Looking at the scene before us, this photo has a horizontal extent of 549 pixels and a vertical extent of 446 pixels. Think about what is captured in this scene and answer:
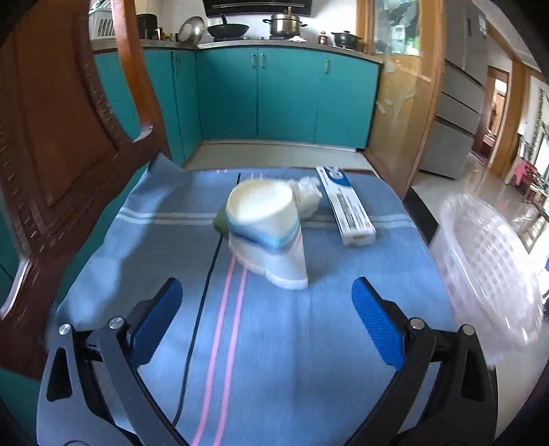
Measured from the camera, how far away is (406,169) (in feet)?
3.139

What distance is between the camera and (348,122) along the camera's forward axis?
4.402ft

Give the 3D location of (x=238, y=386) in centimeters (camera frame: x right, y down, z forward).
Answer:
(-2.1, 12.6, 12.3)

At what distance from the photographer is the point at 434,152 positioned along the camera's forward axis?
1.217 meters

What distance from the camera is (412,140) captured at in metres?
0.861

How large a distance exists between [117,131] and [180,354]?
0.266m

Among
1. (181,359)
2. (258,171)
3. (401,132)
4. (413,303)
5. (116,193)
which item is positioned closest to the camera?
(181,359)

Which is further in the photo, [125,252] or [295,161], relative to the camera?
[295,161]

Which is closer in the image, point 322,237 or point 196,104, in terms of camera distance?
point 322,237

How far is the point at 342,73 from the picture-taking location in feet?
3.603

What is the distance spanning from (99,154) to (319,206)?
0.291 meters

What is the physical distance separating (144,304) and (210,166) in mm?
1266

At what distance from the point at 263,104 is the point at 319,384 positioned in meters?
1.493

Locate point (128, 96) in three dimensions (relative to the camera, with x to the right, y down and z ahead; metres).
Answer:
(-0.514, -0.468, 0.563)

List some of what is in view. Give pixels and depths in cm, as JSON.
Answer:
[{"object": "blue striped towel", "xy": [247, 360], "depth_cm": 14.1}]

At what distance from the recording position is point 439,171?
1.319m

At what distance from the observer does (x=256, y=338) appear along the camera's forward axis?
15.6cm

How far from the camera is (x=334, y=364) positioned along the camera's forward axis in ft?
0.441
